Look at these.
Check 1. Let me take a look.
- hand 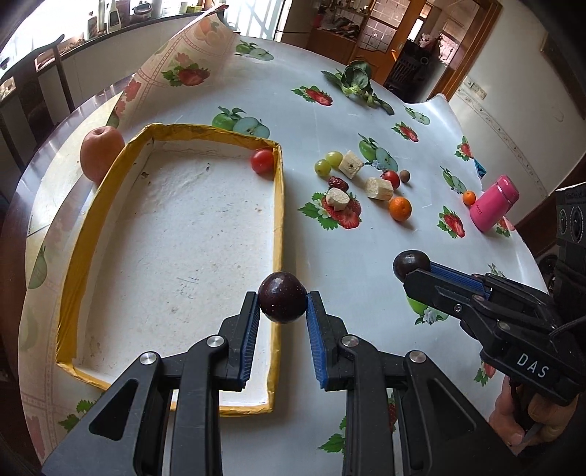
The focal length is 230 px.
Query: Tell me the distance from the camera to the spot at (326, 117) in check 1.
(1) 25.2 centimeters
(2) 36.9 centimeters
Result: 2
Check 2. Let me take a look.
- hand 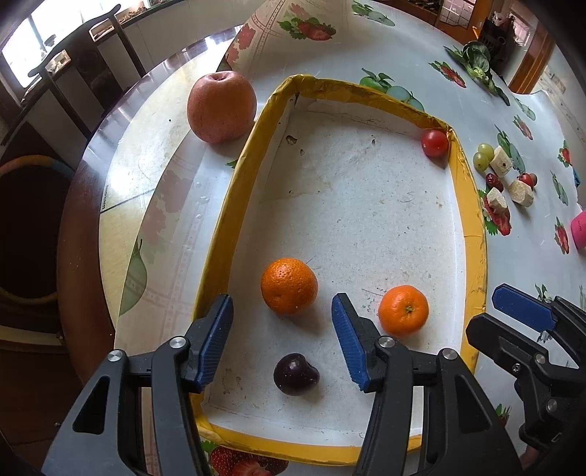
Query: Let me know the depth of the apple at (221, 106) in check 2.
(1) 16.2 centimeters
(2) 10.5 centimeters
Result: 1
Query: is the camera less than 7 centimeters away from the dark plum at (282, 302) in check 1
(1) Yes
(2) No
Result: 2
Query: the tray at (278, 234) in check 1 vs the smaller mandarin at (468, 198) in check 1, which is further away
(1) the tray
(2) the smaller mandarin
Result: 2
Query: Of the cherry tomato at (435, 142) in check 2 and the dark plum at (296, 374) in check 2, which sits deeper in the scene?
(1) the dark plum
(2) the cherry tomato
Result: 2
